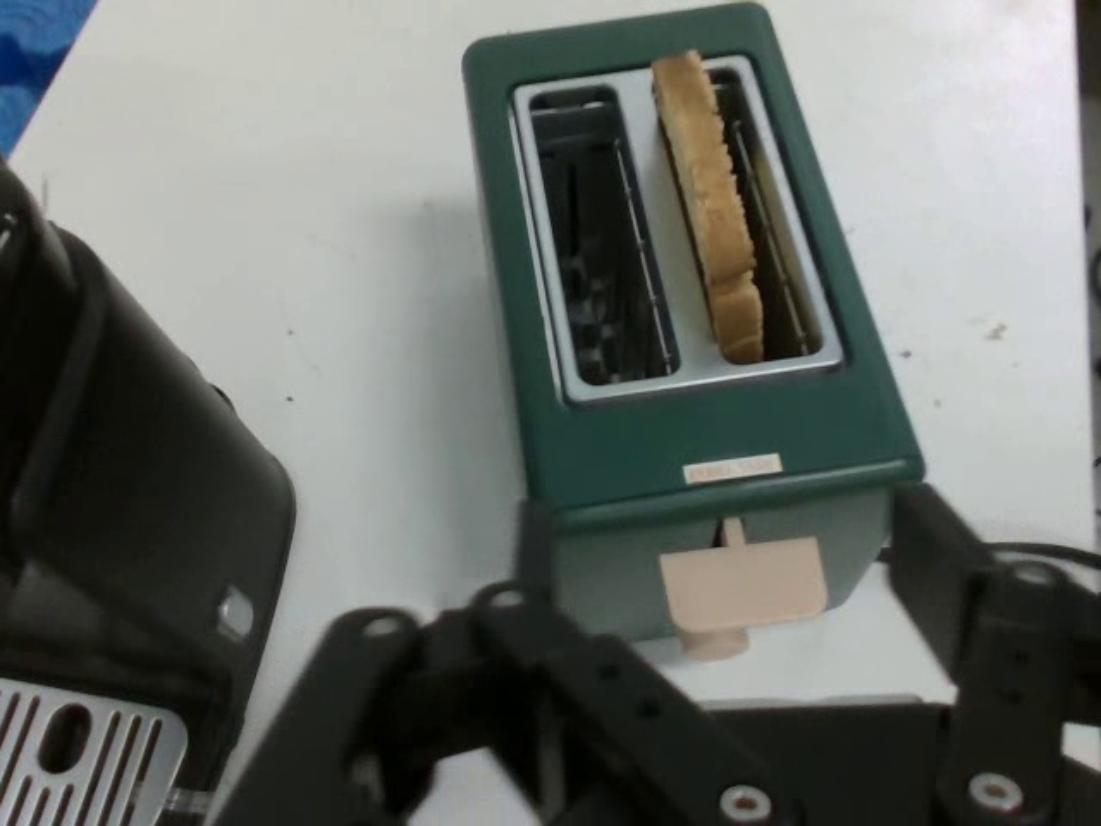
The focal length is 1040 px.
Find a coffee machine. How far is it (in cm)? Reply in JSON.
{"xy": [121, 518], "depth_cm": 33.8}
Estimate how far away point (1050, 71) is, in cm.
60.4
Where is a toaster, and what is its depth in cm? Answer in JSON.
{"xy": [723, 439], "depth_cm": 32.5}
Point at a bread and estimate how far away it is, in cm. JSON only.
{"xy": [706, 191], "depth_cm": 31.8}
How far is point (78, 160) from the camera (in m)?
0.60
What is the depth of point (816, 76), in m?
0.61
